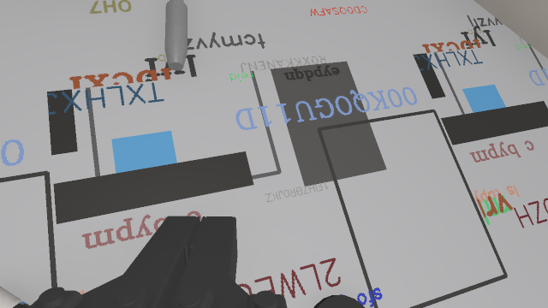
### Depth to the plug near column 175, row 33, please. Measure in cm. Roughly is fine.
Approximately 13 cm

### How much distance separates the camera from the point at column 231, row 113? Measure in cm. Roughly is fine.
Approximately 14 cm

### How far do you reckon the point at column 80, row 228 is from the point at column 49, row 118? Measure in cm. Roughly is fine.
Approximately 4 cm

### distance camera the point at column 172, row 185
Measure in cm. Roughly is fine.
Approximately 12 cm

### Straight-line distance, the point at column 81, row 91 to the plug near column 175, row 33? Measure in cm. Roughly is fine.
Approximately 4 cm

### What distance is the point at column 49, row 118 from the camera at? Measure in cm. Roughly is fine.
Approximately 12 cm

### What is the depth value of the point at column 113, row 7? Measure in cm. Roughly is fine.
Approximately 14 cm

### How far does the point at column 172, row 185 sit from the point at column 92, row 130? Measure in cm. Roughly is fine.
Approximately 3 cm

